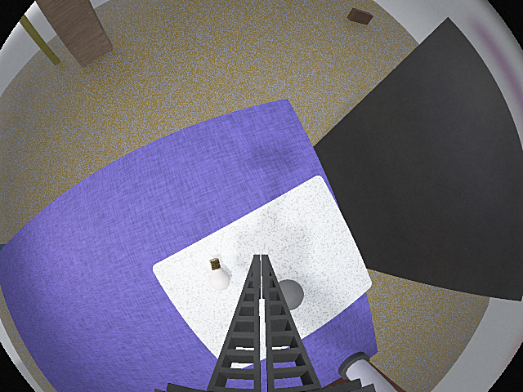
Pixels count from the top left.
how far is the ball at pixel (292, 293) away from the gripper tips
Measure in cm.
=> roughly 16 cm
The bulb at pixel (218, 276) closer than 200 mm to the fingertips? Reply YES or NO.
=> YES
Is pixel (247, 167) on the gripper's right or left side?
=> The answer is left.
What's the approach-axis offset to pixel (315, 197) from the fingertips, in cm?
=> Approx. 20 cm.
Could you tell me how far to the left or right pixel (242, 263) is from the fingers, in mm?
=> Just about 31 mm left.
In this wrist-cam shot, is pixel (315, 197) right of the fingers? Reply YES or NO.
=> YES
